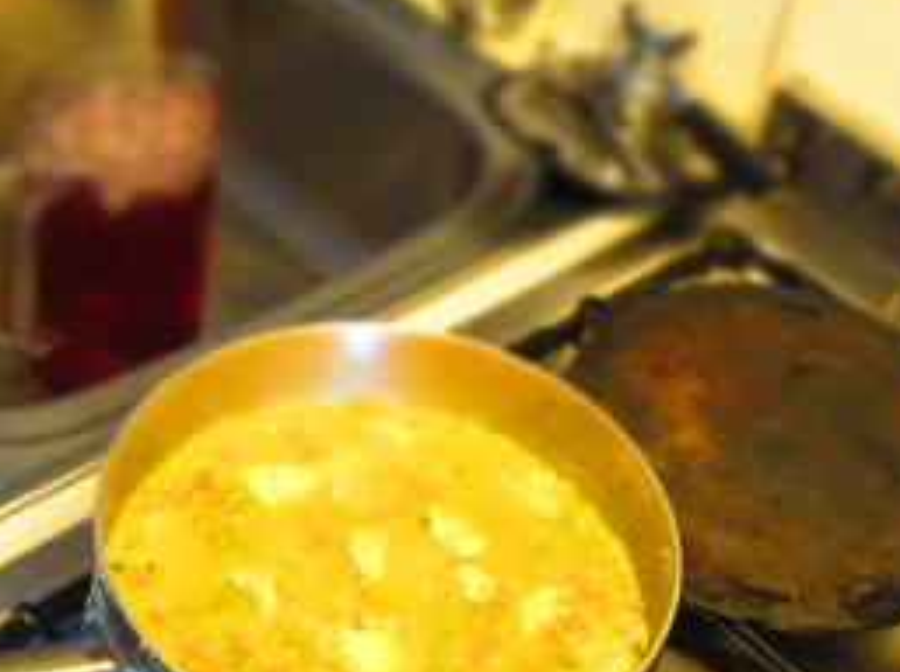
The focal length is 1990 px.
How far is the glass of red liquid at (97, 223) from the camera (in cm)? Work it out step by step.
Edges: (120, 54), (90, 387)
Physical size: about 20.4 cm
Size in pixels = sqrt((120 - 90)^2 + (387 - 54)^2) = 334 px
Depth = focal length * physical size / size in pixels = 1990 * 20.4 / 334 = 121.5 cm
